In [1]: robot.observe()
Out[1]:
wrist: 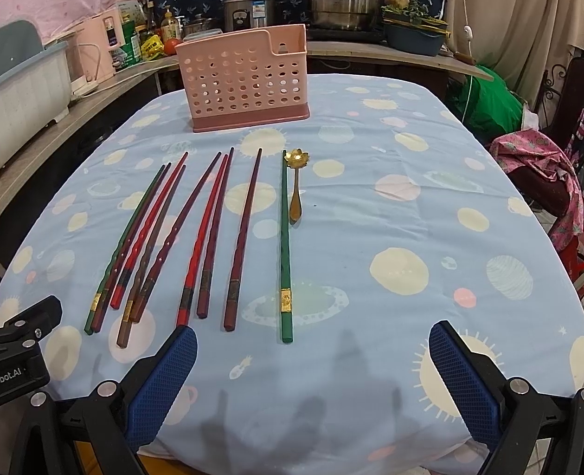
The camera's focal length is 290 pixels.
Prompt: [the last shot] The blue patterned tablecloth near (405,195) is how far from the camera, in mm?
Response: 273 mm.

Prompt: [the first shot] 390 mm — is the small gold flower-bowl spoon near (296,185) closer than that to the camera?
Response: Yes.

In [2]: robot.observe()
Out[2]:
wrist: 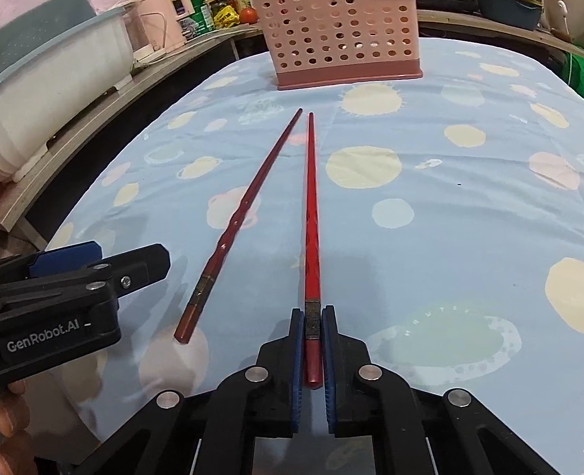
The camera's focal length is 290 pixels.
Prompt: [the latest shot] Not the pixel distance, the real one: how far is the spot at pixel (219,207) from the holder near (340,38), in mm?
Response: 241 mm.

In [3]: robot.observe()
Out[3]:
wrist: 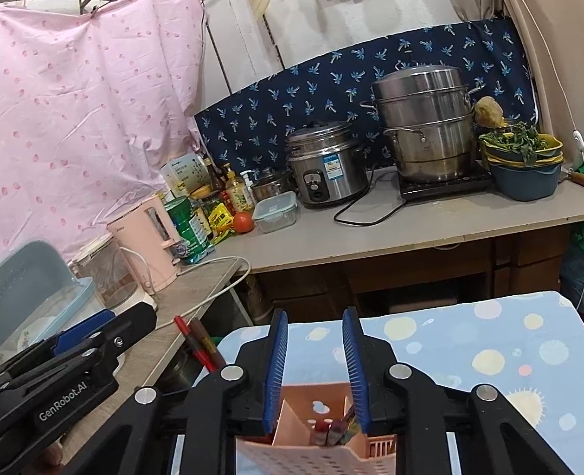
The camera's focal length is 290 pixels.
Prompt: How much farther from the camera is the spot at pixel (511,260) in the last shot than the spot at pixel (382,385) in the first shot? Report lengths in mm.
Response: 489 mm.

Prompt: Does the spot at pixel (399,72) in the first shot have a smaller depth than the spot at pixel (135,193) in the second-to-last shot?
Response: No.

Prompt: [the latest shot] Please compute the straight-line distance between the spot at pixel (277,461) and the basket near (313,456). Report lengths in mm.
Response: 52 mm.

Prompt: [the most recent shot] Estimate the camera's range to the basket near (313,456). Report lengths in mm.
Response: 182 mm.

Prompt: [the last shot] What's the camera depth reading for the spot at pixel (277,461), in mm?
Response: 208 mm.

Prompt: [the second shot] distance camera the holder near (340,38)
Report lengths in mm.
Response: 268 mm.

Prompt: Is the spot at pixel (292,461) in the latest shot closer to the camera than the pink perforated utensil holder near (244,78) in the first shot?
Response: Yes.

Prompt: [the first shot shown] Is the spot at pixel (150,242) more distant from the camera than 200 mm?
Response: Yes.

